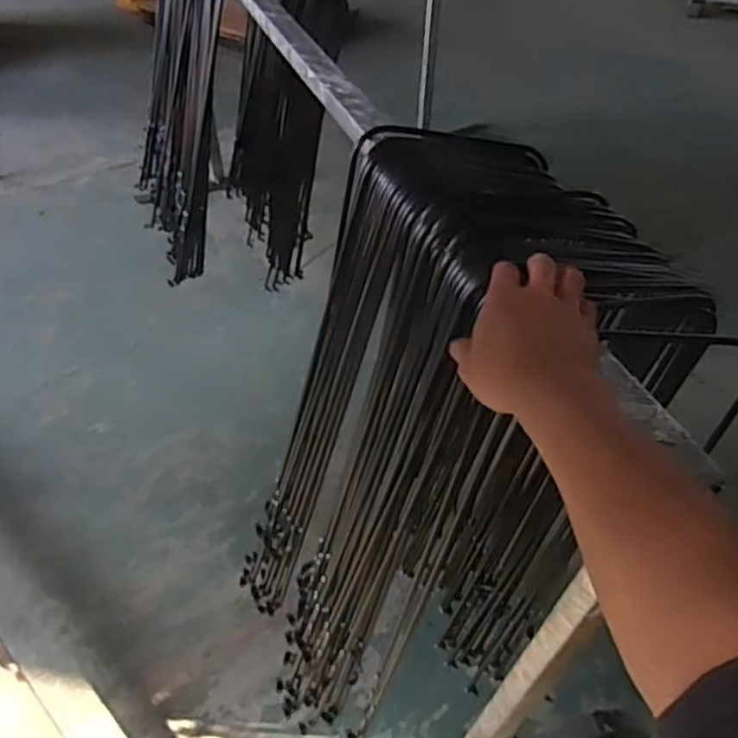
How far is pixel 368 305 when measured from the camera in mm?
1007

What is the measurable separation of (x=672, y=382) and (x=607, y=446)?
0.563 m

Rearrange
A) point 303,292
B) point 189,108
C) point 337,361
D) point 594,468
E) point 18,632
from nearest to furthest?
point 594,468
point 337,361
point 18,632
point 189,108
point 303,292

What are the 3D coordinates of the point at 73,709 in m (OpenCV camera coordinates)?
(-0.630, 0.730, 1.481)

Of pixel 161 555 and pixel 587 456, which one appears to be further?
pixel 161 555

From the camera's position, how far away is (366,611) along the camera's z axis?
3.554 ft

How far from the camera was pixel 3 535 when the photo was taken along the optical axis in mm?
1779

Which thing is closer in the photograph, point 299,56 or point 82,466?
point 299,56

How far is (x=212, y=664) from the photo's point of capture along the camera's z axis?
1642mm

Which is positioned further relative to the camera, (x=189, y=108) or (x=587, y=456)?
(x=189, y=108)

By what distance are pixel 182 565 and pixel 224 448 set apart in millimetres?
410

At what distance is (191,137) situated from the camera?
212.9 cm

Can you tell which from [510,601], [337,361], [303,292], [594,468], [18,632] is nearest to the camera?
[594,468]

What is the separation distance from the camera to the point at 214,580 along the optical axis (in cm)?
174.5

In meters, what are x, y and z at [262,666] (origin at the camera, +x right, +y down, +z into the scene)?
(-0.241, 0.677, 1.561)

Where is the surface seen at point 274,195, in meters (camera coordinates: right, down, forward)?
(-0.324, -0.601, 2.443)

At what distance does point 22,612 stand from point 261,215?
4.921ft

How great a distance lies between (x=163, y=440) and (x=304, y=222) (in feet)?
2.746

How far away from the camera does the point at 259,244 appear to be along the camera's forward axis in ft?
8.576

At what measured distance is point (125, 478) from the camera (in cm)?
202.4

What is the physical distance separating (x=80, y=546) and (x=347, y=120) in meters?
1.410

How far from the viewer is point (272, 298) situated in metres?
2.428

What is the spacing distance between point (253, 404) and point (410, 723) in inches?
40.88
